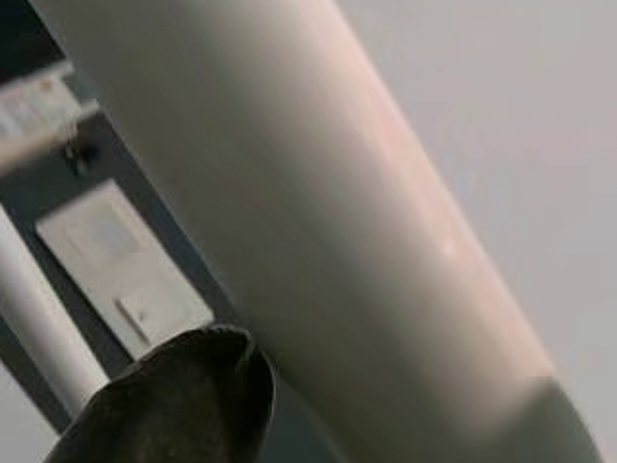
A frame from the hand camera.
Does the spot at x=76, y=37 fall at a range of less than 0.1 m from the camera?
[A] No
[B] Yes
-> [B] Yes
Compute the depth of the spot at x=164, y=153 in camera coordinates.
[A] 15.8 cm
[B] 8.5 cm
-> [B] 8.5 cm
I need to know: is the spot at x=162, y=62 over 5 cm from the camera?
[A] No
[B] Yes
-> [B] Yes
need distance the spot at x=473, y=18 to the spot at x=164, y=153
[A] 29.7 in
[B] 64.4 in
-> [A] 29.7 in
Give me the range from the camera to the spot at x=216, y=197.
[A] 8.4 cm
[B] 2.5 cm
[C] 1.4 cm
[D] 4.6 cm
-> [A] 8.4 cm
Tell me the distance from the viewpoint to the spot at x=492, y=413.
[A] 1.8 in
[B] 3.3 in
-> [B] 3.3 in
